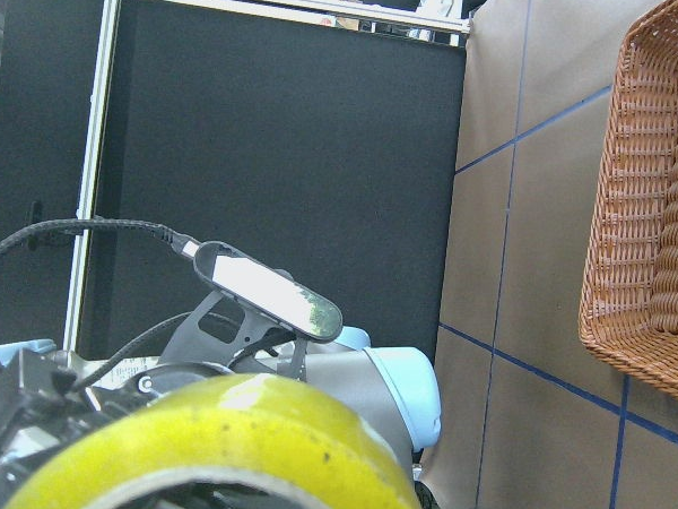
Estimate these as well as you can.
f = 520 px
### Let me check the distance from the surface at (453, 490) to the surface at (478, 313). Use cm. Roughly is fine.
38 centimeters

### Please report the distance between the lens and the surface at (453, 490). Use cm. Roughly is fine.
110 centimeters

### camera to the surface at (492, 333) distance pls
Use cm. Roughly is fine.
99 centimeters

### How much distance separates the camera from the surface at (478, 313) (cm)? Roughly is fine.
107 centimeters

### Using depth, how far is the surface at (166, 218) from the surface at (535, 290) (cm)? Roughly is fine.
94 centimeters

